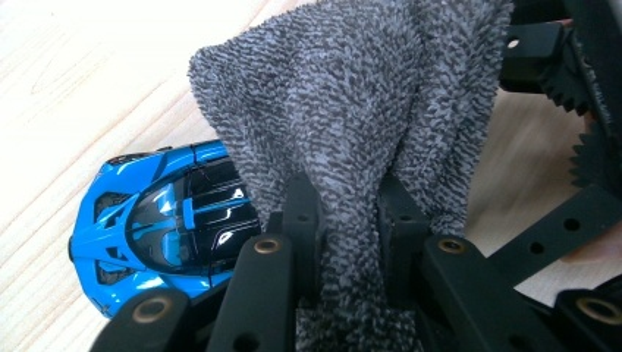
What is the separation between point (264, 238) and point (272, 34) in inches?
2.51

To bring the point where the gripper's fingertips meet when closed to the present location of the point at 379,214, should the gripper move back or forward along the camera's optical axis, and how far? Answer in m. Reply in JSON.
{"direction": "back", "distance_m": 0.029}

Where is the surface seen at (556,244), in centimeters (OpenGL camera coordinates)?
(6.4, -1.8, -8.3)

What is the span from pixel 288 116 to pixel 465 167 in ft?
0.184

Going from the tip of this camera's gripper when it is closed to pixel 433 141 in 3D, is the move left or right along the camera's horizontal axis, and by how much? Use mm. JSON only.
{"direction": "right", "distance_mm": 26}

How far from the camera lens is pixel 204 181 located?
12.8 centimetres

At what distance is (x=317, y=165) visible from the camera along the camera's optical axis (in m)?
0.088

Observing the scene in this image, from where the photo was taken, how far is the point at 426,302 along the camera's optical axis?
0.231 ft

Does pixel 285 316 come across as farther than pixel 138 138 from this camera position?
No

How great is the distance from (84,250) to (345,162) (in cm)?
11.9

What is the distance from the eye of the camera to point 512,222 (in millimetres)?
145

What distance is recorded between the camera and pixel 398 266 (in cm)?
7.5

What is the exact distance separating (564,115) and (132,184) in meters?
0.204

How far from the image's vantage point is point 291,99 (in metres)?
0.096

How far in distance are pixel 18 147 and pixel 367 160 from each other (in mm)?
183

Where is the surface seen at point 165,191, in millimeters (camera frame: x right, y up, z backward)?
(-60, -6, -129)

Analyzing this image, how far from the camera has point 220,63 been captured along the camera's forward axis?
100 mm

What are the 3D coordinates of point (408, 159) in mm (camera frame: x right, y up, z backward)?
(29, 5, -95)

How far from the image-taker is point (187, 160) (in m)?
0.132

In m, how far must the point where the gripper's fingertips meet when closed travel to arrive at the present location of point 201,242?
0.056

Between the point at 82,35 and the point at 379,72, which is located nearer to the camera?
the point at 379,72

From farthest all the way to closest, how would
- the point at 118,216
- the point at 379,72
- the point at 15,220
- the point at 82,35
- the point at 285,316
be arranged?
the point at 82,35 → the point at 15,220 → the point at 118,216 → the point at 379,72 → the point at 285,316

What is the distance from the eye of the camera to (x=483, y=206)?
0.147 meters

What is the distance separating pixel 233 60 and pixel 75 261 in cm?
10.9

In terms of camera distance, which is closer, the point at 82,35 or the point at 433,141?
the point at 433,141

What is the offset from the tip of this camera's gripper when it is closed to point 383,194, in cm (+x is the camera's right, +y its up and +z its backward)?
(1.0, 0.3, 2.8)

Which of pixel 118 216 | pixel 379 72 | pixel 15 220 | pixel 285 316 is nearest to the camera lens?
pixel 285 316
